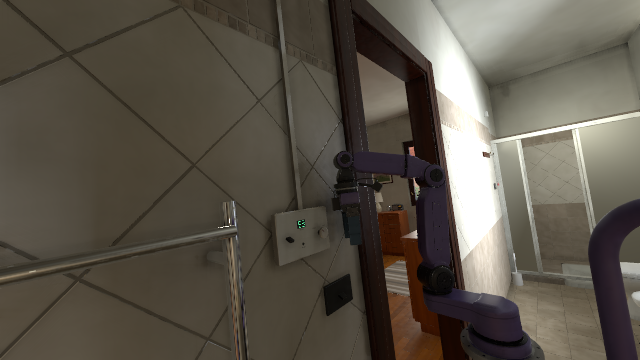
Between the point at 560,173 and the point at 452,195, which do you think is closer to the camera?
the point at 452,195

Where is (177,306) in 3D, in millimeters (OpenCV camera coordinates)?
(-245, 217, 410)

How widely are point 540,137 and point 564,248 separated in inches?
64.52

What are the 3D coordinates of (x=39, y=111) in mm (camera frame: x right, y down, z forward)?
(-380, -93, 323)

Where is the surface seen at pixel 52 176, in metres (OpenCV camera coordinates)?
(-0.363, -0.005, 0.324)

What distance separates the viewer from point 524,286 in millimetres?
2923

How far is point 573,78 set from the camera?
331.7 centimetres

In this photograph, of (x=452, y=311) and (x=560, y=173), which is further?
(x=560, y=173)

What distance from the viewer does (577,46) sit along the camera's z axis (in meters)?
2.961

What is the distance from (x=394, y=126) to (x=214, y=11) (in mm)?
4992

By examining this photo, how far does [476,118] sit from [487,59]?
898mm

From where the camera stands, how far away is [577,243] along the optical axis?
3339mm

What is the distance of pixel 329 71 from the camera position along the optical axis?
2.663ft

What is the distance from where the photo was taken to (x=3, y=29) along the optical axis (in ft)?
1.015

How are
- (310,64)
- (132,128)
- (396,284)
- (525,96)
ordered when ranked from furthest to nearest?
(525,96), (396,284), (310,64), (132,128)

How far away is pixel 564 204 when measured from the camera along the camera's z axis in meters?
3.414

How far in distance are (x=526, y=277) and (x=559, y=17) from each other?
9.713ft

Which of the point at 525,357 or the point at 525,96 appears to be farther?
the point at 525,96

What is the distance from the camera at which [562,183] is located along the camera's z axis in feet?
11.225

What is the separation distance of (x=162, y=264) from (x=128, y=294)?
0.057 m

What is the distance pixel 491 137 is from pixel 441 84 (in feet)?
7.438

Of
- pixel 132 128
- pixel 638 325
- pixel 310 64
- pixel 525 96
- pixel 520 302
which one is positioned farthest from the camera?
pixel 525 96

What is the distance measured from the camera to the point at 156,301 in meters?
0.389
